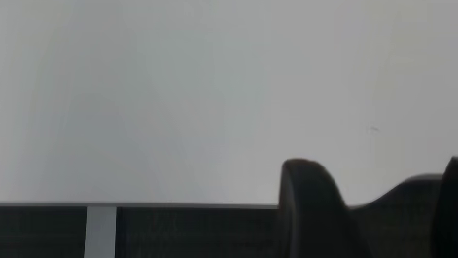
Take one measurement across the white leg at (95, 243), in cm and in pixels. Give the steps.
Real size ≈ 6.1 cm
Edges: (85, 243), (114, 244)
Size in pixels = √((114 - 85)² + (244 - 243)²) = 29 px
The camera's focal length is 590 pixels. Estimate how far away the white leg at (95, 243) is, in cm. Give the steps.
Distance = focal length × real size / size in pixels = 590 × 6.1 / 29 = 124.1 cm
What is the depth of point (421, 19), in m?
0.52
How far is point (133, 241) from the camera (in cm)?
126.6
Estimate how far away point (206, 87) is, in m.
0.50
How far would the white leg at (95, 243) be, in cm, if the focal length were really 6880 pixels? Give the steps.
Distance = focal length × real size / size in pixels = 6880 × 6.1 / 29 = 1447.2 cm
